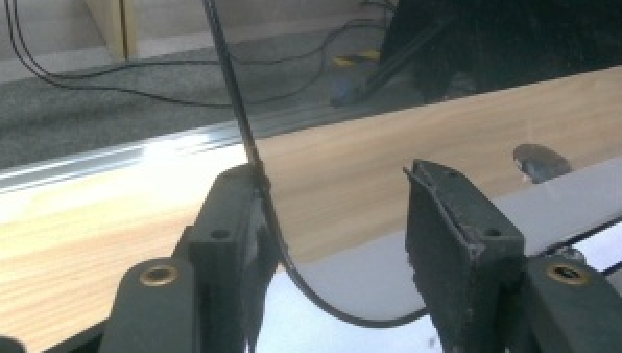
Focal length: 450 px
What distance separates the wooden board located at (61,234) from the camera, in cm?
21.7 cm

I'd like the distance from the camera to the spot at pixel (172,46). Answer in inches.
56.3 in

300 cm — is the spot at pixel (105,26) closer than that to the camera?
yes

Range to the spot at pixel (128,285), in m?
0.067 m

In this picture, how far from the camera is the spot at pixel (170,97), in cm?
127.5 cm

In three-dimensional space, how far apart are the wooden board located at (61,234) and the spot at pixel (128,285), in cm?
17.8 cm

